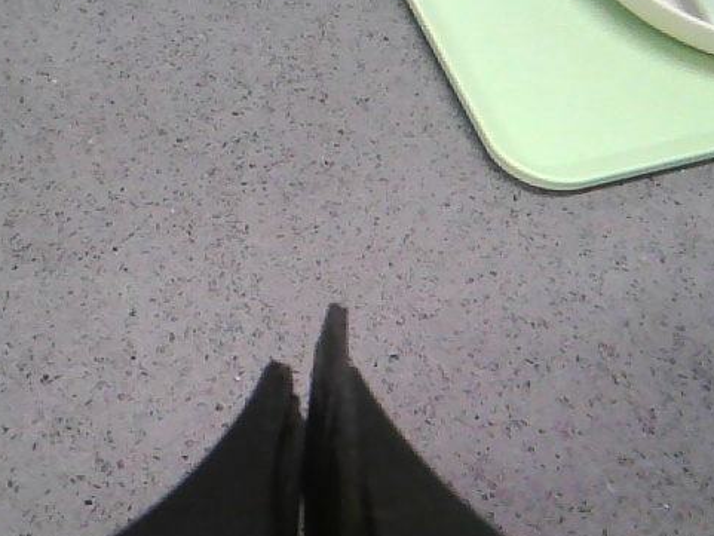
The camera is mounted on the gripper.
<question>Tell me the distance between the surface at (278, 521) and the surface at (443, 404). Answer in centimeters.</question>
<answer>21.6 centimeters.</answer>
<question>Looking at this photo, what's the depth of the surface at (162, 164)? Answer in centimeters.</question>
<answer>33.8 centimeters.</answer>
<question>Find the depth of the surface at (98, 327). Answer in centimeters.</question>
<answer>29.1 centimeters.</answer>
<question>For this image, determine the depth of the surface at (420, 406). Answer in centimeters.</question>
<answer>28.6 centimeters.</answer>
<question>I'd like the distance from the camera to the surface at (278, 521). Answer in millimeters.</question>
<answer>77 millimeters.</answer>
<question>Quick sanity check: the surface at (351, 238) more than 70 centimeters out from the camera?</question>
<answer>No.</answer>
